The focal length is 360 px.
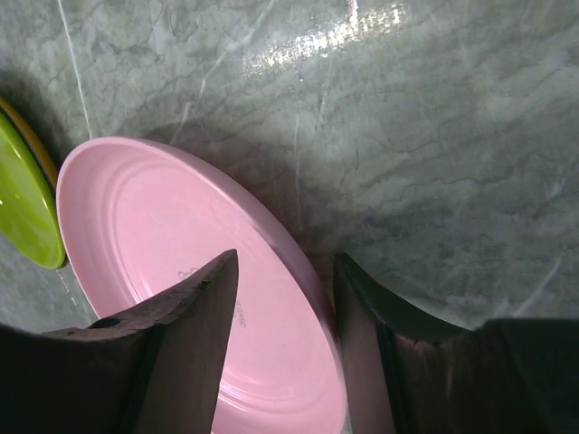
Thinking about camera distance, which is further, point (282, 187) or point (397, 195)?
point (282, 187)

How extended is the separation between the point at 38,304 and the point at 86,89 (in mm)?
365

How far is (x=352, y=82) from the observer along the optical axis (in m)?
0.116

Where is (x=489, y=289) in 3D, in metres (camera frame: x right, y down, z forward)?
(0.067, 0.026, 0.122)

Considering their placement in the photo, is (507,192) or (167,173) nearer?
(507,192)

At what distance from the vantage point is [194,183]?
0.538ft

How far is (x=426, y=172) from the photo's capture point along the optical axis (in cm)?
11.6

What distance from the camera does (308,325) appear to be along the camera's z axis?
0.165m

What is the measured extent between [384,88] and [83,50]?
6.27 inches

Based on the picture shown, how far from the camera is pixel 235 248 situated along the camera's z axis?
0.564 feet

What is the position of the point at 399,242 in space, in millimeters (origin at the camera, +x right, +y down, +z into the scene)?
(39, 10, 133)

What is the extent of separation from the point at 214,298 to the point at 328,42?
0.090 meters

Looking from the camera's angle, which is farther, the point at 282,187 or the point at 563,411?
the point at 282,187

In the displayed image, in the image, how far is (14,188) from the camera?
267mm

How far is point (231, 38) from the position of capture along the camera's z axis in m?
0.132

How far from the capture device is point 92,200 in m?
0.202

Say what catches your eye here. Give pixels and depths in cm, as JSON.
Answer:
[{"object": "countertop", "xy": [406, 136], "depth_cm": 11.4}, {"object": "pink plate", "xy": [163, 261], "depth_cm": 20.9}]

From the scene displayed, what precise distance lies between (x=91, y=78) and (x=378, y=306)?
0.188 meters
